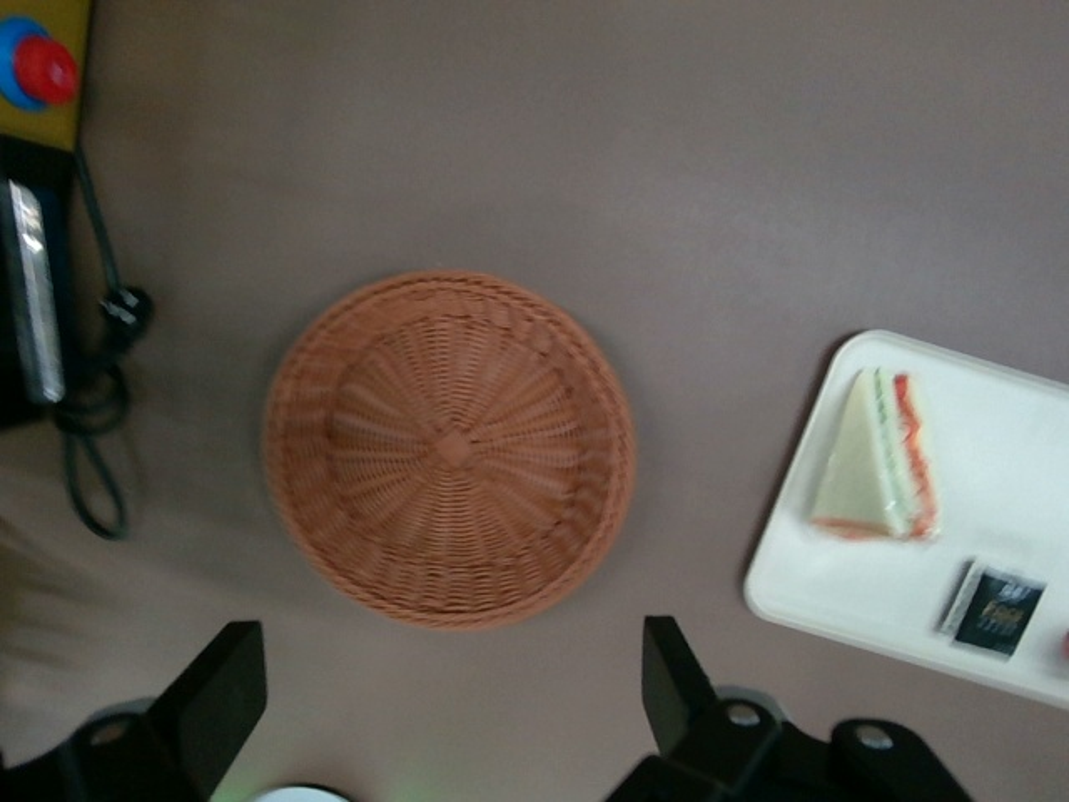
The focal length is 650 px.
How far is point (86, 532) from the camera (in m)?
0.595
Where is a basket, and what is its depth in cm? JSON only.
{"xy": [451, 433], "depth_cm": 55.1}
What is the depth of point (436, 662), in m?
0.610
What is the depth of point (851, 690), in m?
0.599
